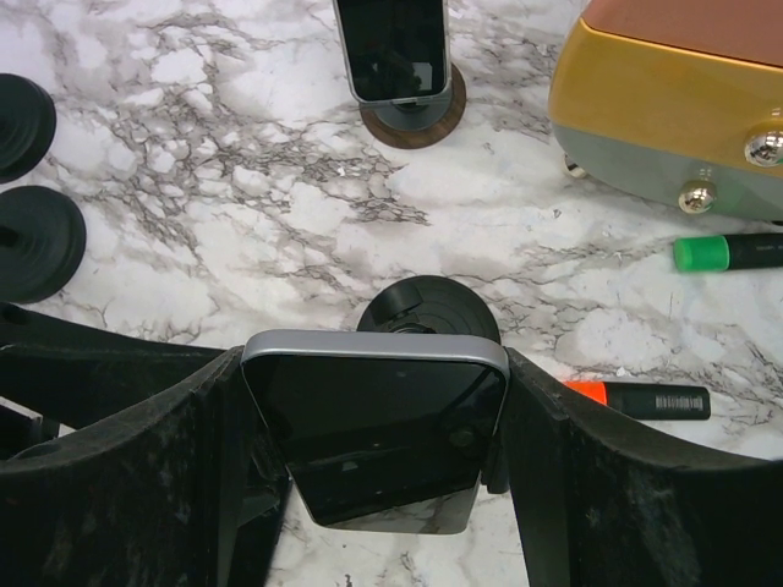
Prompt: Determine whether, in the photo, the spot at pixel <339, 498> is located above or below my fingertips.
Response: below

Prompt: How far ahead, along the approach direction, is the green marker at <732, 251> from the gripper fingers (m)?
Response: 0.169m

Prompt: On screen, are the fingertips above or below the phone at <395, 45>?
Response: below

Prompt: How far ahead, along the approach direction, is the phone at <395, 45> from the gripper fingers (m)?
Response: 0.265m

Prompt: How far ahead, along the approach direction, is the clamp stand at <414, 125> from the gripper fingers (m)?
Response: 0.294m

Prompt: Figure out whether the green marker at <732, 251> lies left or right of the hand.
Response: right

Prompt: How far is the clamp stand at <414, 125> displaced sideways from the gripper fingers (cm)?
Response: right 2.3cm

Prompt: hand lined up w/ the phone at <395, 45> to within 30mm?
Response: yes

